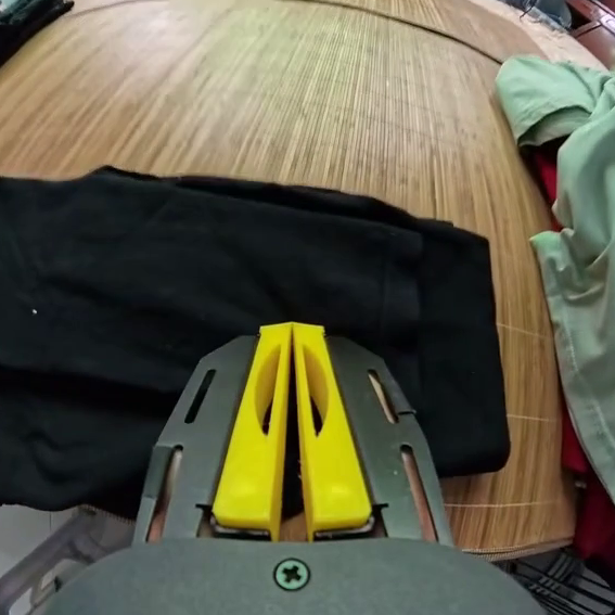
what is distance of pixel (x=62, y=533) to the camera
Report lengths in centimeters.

49.1 cm.

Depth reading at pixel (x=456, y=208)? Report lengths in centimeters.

29.2 cm.

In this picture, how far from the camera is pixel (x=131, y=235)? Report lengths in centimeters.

22.2 cm.

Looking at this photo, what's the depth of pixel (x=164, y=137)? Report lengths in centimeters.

28.0 cm.

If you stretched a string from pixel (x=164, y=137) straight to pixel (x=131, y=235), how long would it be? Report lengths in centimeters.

13.9 cm.

